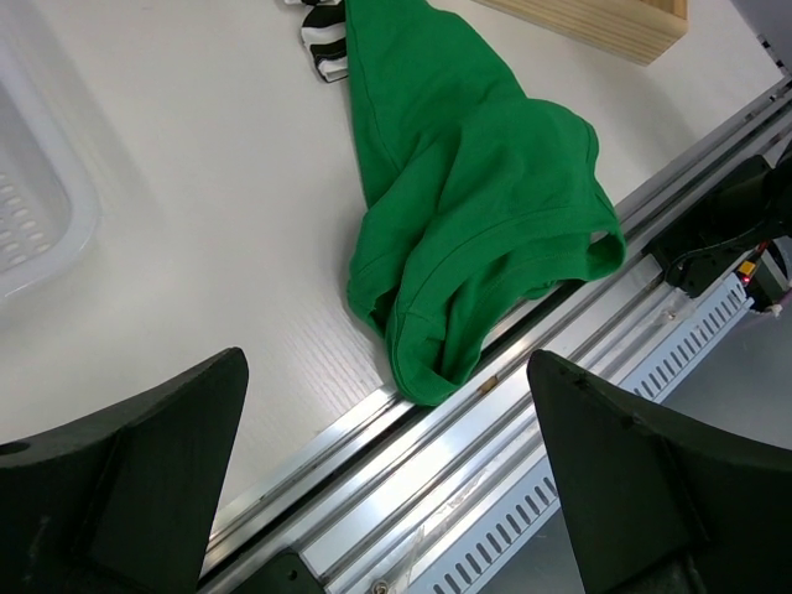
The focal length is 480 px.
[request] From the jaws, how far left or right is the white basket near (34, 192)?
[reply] 249 mm left
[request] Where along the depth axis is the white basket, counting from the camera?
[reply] around 327 mm
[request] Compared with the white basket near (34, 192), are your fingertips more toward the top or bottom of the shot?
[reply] bottom
